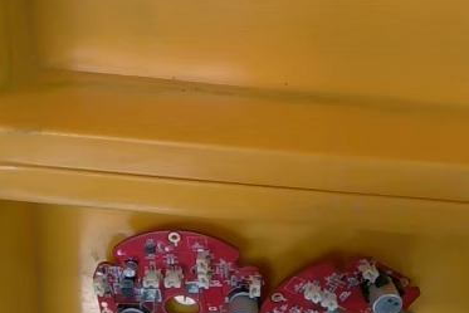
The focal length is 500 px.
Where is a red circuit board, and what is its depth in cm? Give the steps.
Pixel: (193, 284)
Endpoints: (100, 263), (227, 304)
Span in pixels = √((227 − 100)² + (304 − 263)²) = 133 px
Real span ≈ 7.1 cm
Distance from the camera = focal length × real span ÷ span in pixels = 500 × 7.1 ÷ 133 = 26.7 cm
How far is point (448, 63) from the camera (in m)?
0.24
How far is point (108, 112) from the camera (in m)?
0.20
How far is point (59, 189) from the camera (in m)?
0.19
